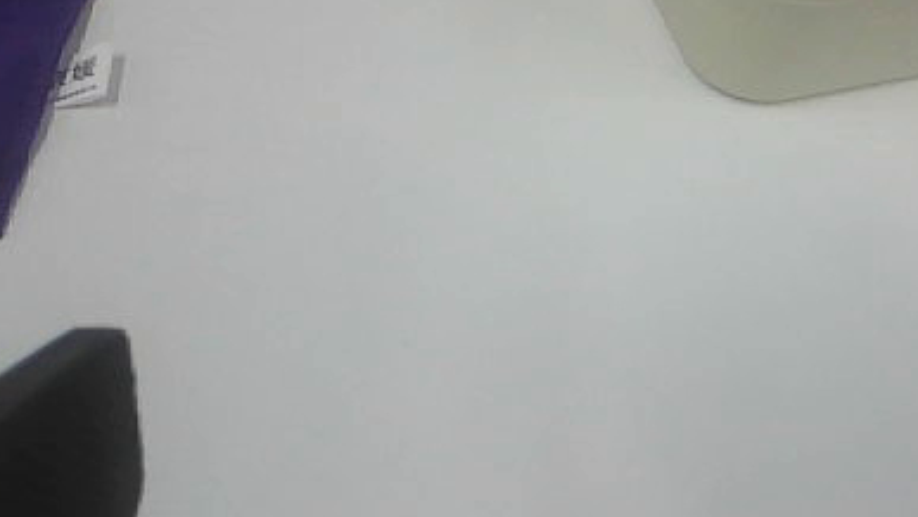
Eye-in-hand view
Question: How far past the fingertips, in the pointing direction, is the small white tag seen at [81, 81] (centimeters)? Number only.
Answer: 30.6

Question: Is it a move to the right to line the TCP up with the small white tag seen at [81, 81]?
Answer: No

